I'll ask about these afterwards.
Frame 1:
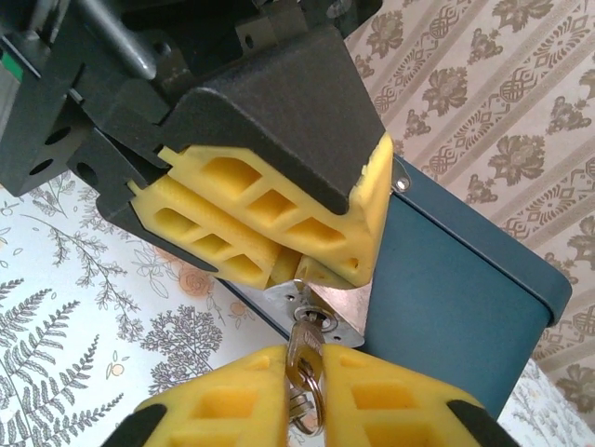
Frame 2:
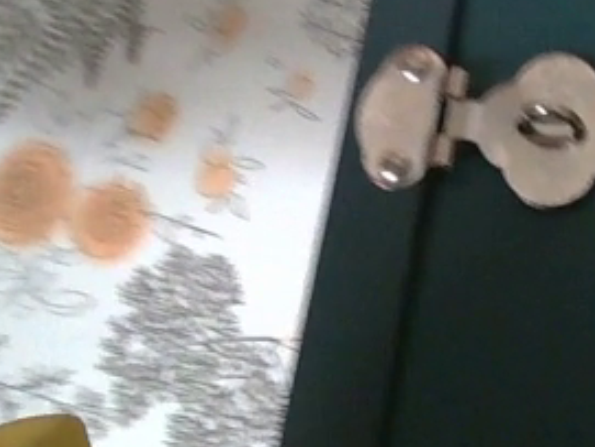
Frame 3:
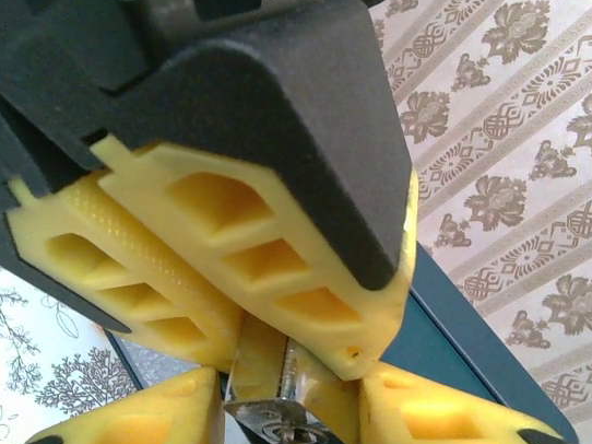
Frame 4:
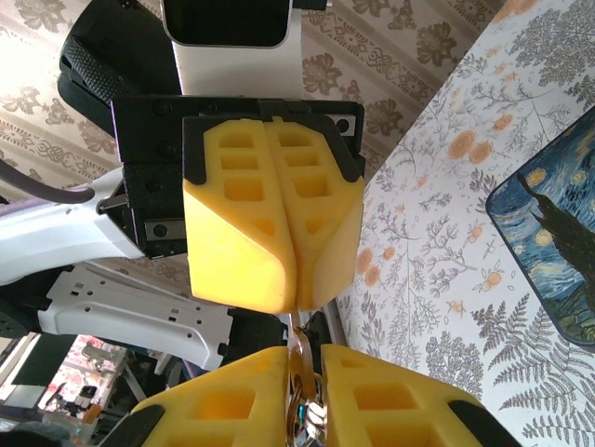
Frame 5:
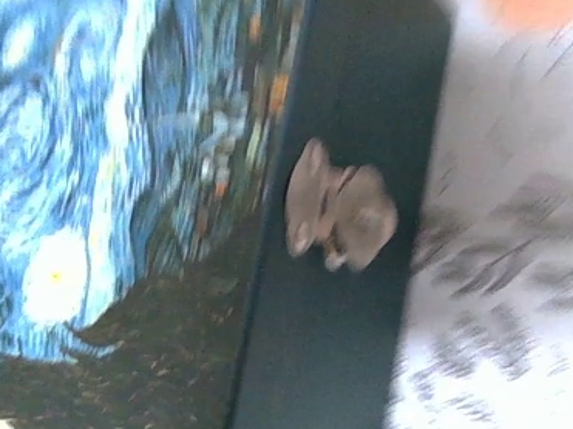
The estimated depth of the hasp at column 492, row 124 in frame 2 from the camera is 12.2 cm.
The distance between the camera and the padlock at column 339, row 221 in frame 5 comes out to 13.8 cm.
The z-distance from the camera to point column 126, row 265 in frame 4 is 72.1 cm.
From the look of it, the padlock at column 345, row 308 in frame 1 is 9.9 cm from the camera.
